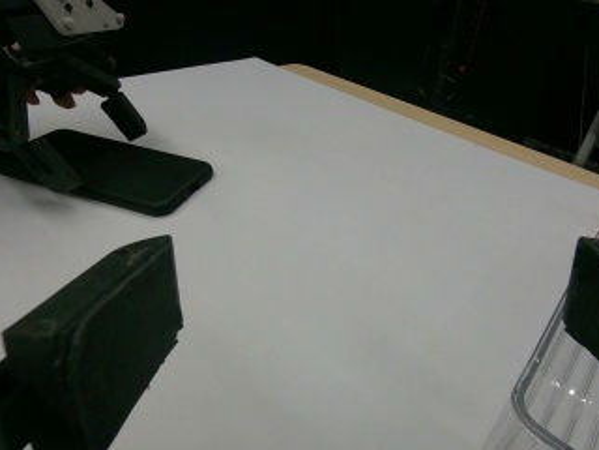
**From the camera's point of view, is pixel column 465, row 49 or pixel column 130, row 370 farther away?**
pixel column 465, row 49

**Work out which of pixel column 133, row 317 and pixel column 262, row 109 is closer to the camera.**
pixel column 133, row 317

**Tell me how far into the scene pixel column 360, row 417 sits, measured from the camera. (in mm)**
roughly 190mm

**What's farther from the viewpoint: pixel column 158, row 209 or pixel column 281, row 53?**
pixel column 281, row 53

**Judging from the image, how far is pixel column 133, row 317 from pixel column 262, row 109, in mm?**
roughly 449mm

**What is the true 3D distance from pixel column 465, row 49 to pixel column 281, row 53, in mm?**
roughly 1036mm

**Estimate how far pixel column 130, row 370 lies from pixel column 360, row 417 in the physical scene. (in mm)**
roughly 150mm

